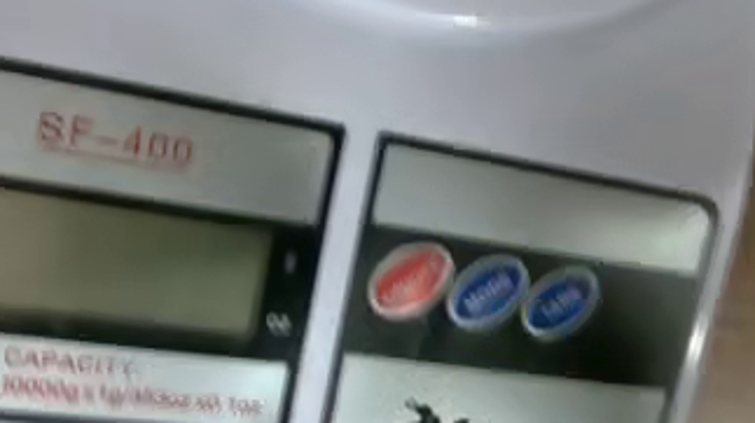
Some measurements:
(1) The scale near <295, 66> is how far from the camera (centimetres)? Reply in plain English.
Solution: Measured from the camera, the scale near <295, 66> is 12.2 cm away.
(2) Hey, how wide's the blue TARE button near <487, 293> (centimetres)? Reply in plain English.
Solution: The real-world width of the blue TARE button near <487, 293> is close to 1.6 cm.
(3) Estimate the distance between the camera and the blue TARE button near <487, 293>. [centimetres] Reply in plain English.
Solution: The blue TARE button near <487, 293> is at a depth of 13.7 cm.
